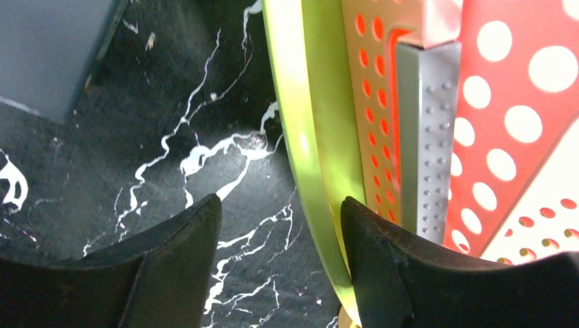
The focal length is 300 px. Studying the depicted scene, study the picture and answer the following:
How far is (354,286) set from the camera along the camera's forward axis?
125mm

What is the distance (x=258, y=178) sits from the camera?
18.3cm

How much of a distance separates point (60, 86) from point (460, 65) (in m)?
0.141

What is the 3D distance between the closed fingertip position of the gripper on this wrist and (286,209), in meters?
0.054

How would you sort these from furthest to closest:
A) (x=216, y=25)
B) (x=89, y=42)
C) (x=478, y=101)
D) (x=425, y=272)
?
(x=216, y=25) > (x=478, y=101) > (x=89, y=42) > (x=425, y=272)

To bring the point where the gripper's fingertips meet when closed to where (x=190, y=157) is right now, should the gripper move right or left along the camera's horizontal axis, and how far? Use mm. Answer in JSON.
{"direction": "left", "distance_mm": 50}

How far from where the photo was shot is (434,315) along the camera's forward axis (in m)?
0.060

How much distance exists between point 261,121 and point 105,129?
0.079m

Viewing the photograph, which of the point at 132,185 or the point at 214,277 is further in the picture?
the point at 214,277

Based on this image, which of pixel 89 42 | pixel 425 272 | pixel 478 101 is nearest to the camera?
pixel 425 272

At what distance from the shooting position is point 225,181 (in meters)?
0.178

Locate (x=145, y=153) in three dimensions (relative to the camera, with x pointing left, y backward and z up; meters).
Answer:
(0.074, -0.157, 0.007)

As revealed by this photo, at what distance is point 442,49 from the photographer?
0.103m

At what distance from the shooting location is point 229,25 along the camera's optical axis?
0.138m

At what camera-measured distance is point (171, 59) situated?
138mm

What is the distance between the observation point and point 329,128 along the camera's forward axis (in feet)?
0.547

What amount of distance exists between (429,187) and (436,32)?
0.063 metres

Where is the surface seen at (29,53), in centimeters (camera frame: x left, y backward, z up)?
(7.6, -8.7, 3.4)

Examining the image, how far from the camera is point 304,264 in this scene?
9.23 inches

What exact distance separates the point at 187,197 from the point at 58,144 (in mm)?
69

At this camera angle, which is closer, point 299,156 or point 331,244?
point 299,156

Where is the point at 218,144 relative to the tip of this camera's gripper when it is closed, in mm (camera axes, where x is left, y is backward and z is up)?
(35, -16, 30)

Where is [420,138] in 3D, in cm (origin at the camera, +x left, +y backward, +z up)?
(-5.5, -11.8, 1.1)

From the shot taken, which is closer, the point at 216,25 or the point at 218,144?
the point at 216,25

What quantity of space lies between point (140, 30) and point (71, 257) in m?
0.139

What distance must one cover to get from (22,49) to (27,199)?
100mm

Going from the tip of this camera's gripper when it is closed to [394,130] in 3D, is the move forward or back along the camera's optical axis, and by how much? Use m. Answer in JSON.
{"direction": "back", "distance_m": 0.019}
